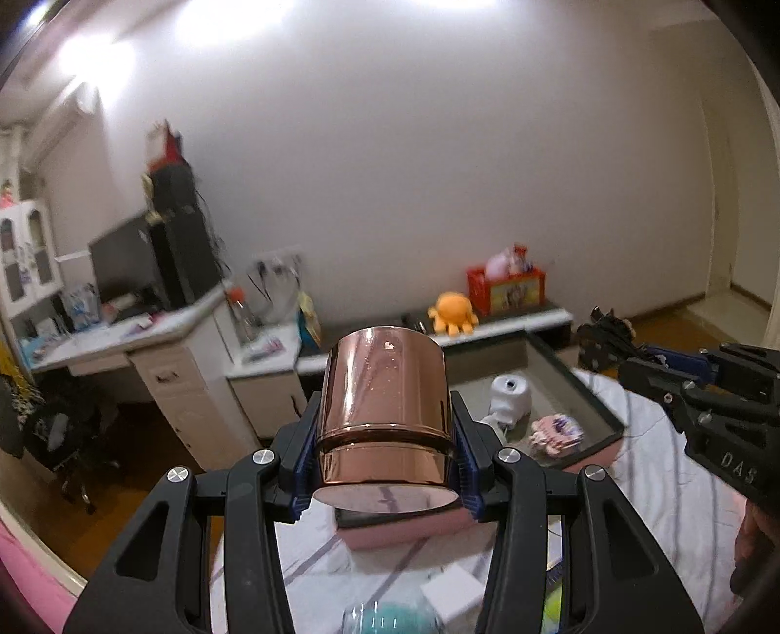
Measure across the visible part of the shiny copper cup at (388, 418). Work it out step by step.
Physical size ≈ 4.0 cm
Opposite edges: (318, 420), (451, 418)
Size in the image = √((451 - 318)² + (420 - 418)²) = 133 px
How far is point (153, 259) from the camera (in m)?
0.881
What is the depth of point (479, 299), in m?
1.288
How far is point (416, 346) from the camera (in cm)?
9.8
